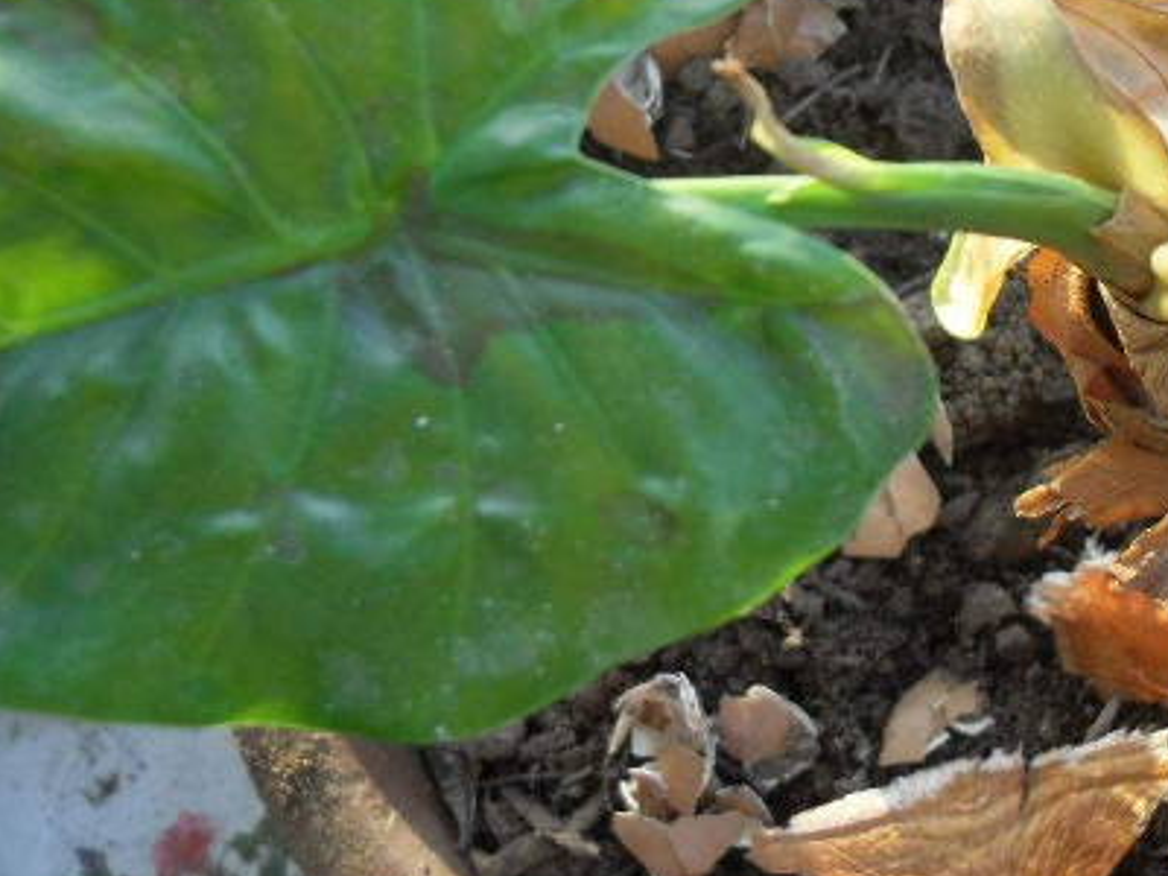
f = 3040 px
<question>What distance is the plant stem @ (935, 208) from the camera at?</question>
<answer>Approx. 41 cm.</answer>
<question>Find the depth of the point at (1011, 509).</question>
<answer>Approx. 56 cm.</answer>
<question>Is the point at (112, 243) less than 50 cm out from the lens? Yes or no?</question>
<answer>Yes.</answer>
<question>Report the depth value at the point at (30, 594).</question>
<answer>Approx. 40 cm.</answer>
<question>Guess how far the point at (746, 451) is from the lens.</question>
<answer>Approx. 41 cm.</answer>
